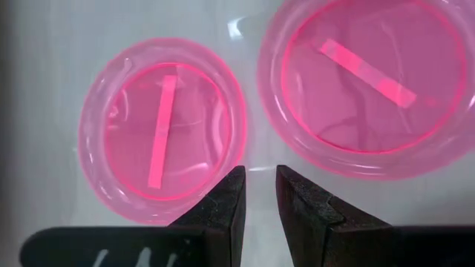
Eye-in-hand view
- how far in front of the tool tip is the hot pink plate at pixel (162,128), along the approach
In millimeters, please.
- about 101mm
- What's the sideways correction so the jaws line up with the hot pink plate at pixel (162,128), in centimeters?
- 7.7cm to the left
